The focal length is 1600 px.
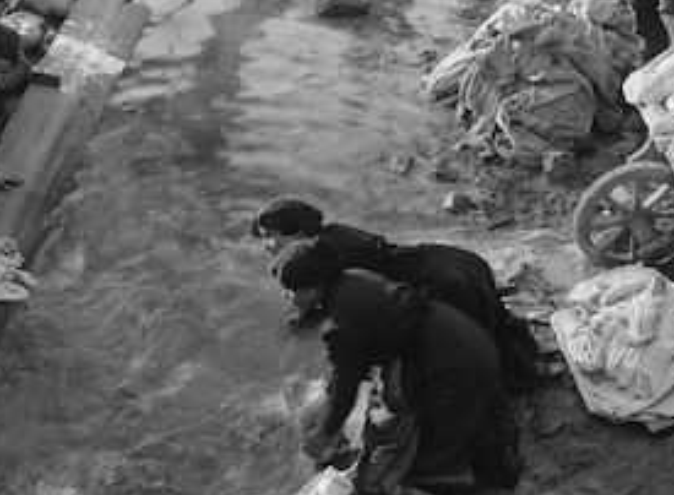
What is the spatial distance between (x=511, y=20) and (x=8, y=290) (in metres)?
2.63

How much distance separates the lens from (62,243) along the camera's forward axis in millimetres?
7010

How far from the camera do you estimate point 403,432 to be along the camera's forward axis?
211 inches

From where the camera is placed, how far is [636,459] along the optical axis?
5.55 meters

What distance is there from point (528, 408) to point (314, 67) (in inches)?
113

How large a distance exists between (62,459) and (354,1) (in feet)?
11.7

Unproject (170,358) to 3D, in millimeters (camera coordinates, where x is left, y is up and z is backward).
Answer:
(635, -425, -6260)

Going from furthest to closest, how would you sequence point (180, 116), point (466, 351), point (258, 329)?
point (180, 116), point (258, 329), point (466, 351)

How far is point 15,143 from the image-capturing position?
741 cm

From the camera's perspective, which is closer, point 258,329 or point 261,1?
point 258,329

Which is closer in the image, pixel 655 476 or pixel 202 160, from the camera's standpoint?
pixel 655 476

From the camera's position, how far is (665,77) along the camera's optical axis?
20.0 feet

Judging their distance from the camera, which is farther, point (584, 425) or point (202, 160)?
point (202, 160)

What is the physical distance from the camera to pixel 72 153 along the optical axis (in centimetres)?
747

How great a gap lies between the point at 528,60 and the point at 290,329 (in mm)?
1964

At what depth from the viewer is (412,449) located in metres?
5.38

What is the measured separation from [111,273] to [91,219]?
0.44 m

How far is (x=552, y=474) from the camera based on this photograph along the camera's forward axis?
5554mm

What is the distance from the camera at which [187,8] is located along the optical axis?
8.74 meters

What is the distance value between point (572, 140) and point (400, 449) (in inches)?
94.1

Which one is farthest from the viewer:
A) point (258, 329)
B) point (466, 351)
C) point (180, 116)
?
point (180, 116)

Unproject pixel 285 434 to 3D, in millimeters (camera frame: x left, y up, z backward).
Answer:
(181, -673, -5856)

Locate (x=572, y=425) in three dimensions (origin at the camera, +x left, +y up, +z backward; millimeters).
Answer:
(-843, -637, -5719)
